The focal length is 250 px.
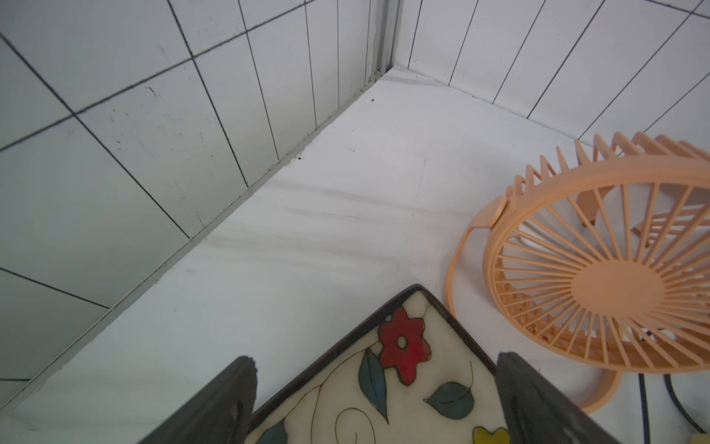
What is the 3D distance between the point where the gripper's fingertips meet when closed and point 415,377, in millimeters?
92

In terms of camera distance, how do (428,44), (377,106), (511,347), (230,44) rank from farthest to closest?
(428,44) → (377,106) → (230,44) → (511,347)

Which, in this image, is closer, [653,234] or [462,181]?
[653,234]

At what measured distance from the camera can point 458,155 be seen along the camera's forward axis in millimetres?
306

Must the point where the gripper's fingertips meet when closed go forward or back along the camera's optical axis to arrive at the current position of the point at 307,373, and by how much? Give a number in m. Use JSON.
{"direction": "forward", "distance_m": 0.061}

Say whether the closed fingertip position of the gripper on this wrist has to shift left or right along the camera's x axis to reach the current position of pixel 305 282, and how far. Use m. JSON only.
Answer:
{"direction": "left", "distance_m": 0.045}

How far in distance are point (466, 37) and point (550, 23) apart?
0.100 metres

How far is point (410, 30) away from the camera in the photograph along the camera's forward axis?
1.294 ft

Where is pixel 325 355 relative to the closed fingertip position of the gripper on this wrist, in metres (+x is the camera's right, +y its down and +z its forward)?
(-0.023, 0.032, 0.069)

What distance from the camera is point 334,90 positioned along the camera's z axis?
0.395 meters

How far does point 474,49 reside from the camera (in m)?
0.368

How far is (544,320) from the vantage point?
0.525 feet

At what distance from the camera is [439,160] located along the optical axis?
29.6cm

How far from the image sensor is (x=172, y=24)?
7.76 inches

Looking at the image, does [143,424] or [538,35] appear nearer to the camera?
[143,424]

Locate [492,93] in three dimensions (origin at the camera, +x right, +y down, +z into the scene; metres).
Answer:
(0.206, -0.186, 0.386)

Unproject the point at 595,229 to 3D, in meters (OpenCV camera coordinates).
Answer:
(0.118, 0.004, 0.124)

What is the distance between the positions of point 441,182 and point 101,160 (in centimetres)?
30.2

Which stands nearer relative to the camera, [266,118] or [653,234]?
[653,234]

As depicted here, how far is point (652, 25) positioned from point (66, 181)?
56.4 cm

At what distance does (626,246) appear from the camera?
0.387 feet

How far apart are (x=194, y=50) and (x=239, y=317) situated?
0.713 feet

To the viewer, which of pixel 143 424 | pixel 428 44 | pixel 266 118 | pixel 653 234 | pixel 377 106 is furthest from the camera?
pixel 428 44

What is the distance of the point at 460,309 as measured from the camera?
203 millimetres

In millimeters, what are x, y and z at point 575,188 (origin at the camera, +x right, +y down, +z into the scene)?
(102, -14, 118)

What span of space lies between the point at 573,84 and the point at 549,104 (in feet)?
0.102

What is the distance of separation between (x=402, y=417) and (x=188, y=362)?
0.145 metres
